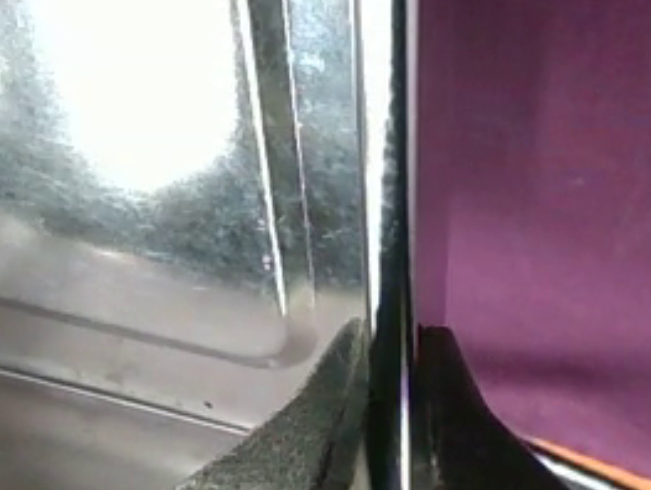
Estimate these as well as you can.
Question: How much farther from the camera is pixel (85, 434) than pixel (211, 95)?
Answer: ~0.046 m

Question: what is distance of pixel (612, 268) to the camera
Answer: ~0.204 m

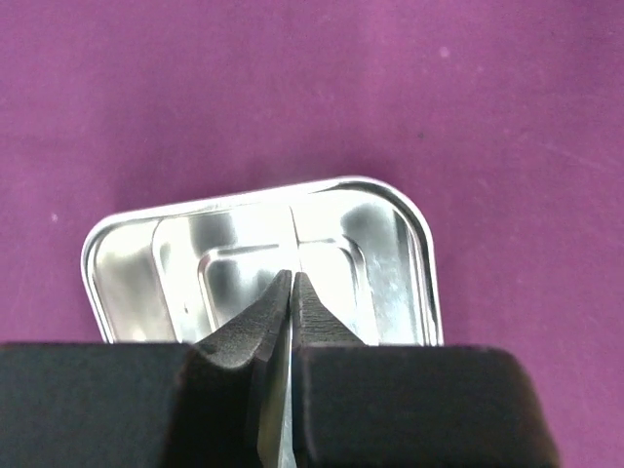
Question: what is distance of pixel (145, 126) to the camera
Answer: ~0.199 m

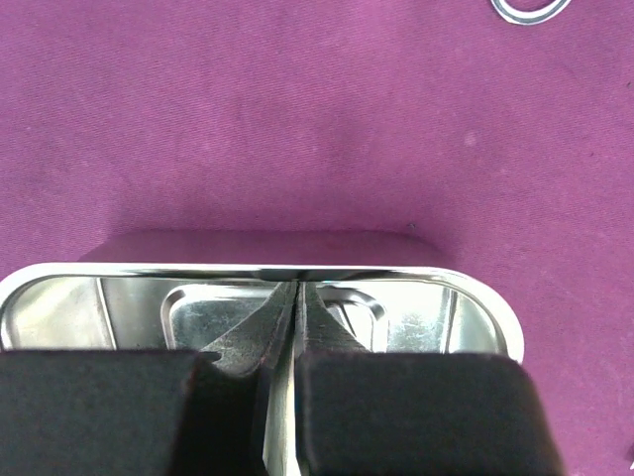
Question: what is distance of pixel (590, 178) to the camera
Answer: ~0.129 m

